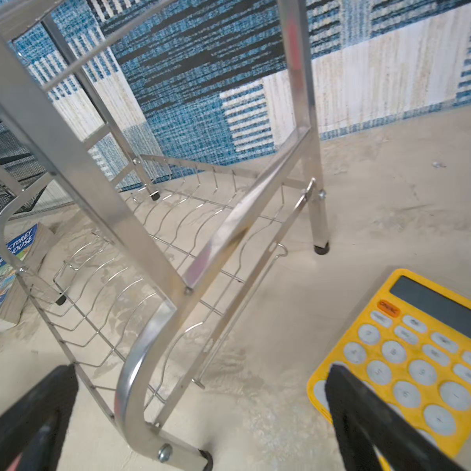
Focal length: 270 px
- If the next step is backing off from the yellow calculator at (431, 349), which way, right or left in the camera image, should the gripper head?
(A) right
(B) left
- B
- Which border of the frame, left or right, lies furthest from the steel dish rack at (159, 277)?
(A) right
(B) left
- A
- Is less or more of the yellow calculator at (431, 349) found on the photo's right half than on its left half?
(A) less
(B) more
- B
